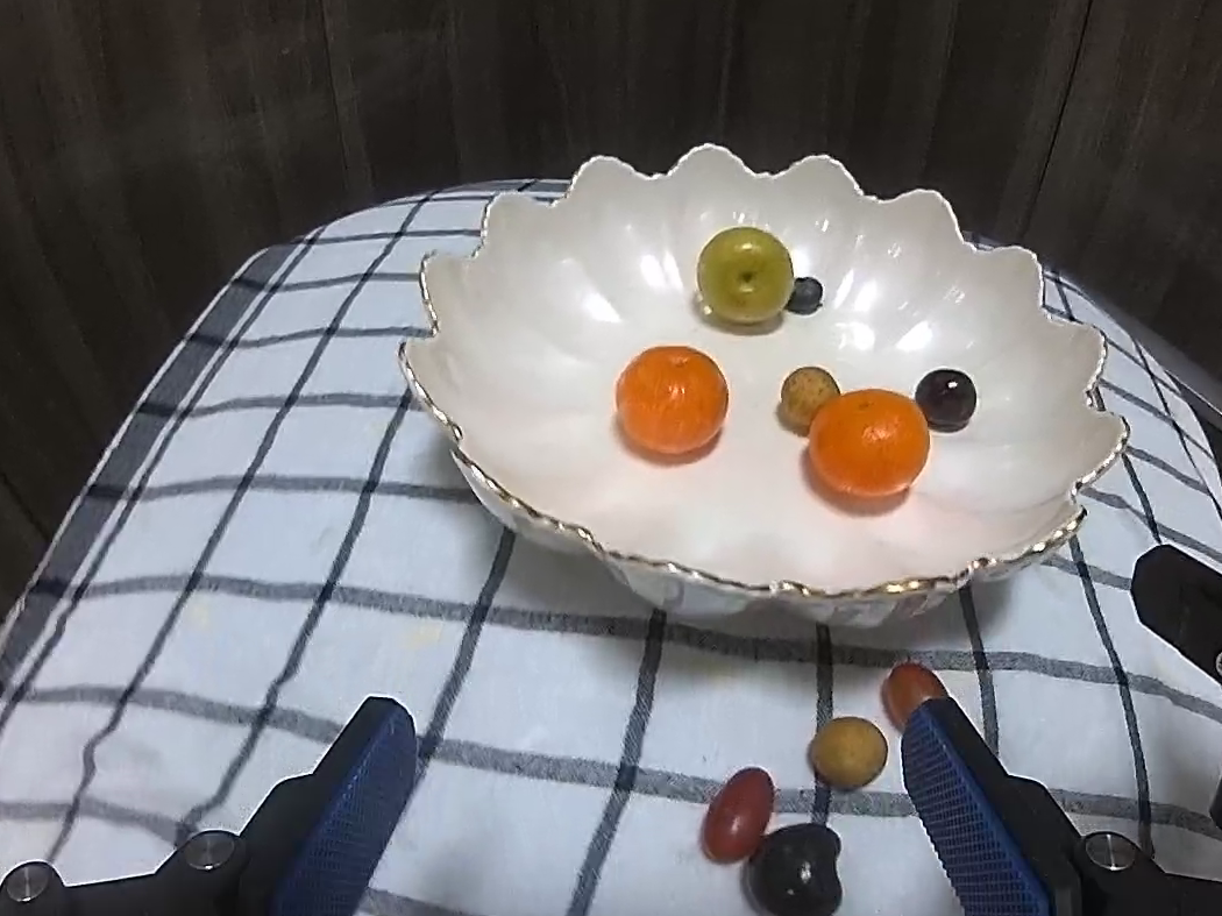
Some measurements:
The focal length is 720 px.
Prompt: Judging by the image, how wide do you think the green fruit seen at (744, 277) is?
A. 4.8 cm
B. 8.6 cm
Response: A

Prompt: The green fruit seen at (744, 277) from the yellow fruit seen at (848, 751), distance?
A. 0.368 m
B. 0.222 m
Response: B

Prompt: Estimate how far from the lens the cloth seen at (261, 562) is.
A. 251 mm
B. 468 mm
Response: A

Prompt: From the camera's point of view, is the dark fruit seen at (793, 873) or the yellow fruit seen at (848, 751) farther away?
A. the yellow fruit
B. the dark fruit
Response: A

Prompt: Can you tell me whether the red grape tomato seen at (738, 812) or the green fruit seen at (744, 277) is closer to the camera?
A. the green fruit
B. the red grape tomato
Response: B

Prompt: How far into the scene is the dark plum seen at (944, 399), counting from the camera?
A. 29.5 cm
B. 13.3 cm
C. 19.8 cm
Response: A

